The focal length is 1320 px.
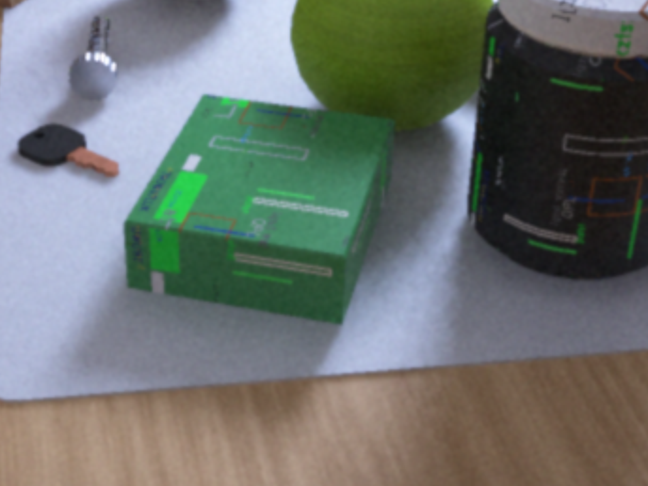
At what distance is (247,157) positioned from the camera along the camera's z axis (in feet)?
1.443

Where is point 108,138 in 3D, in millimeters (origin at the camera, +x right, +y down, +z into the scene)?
(-82, -40, 498)

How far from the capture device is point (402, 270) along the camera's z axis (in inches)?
17.18

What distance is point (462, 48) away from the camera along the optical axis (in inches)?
18.50

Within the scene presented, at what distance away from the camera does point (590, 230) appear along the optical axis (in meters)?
0.417

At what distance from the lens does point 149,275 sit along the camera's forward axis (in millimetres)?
418

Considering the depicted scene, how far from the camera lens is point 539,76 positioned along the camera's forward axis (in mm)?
393

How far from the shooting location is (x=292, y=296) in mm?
409

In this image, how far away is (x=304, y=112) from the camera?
465 millimetres

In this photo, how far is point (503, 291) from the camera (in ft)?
1.408
